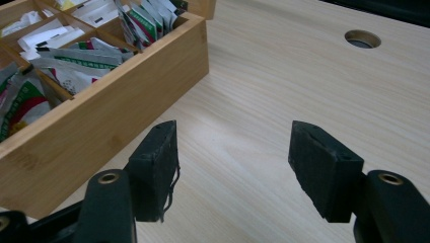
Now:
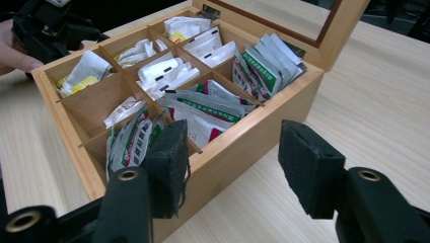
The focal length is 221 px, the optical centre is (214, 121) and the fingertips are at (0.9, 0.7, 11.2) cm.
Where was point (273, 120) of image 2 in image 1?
[157, 66]
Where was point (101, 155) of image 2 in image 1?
out of view
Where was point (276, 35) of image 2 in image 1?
out of view
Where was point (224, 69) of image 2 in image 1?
[112, 29]
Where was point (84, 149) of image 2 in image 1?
out of view
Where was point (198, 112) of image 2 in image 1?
[76, 67]
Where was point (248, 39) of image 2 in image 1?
[137, 0]
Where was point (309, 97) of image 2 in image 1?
[199, 47]
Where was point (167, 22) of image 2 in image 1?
out of view
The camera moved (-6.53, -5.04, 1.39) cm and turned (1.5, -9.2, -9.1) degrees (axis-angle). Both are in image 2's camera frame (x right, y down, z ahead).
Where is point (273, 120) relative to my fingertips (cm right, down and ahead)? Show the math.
In image 1: (157, 66)
Lens distortion: small
Without the rotation = (157, 66) rotated by (-1.5, 9.2, 9.1) degrees = (202, 68)
Shift in x = 202 - 273 = -71 px
Pixels from centre = 202 - 214 = -12 px
Depth = (focal length × move right - pixels from centre × move ahead) / shift = (221 × (-6.53) - (-12) × 1.39) / (-71) = (-1443.13 - (-16.68)) / (-71) = -1426.45 / (-71) = 20.1 cm
Right of the camera = (x - centre x) × depth / focal length = (273 - 214) × 20.1 / 221 = 5.4 cm
Down from the camera = (y - centre y) × depth / focal length = (120 - 121) × 20.1 / 221 = -0.1 cm
Offset = (right, down, depth) - fingertips = (5.4, -0.1, 20.1) - (0.9, 0.7, 11.2) = (4.5, -0.8, 8.9) cm
Between the fingers? no
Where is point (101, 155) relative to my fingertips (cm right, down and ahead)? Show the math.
In image 1: out of view, so can't triangulate
Depth by eye ≈ 19.6 cm
Right of the camera = (x - centre x) × depth / focal length = (101 - 214) × 19.6 / 221 = -10.0 cm
Down from the camera = (y - centre y) × depth / focal length = (155 - 121) × 19.6 / 221 = 3.0 cm
Offset = (right, down, depth) - fingertips = (-10.0, 3.0, 19.6) - (0.9, 0.7, 11.2) = (-10.9, 2.3, 8.4) cm
Between the fingers? no
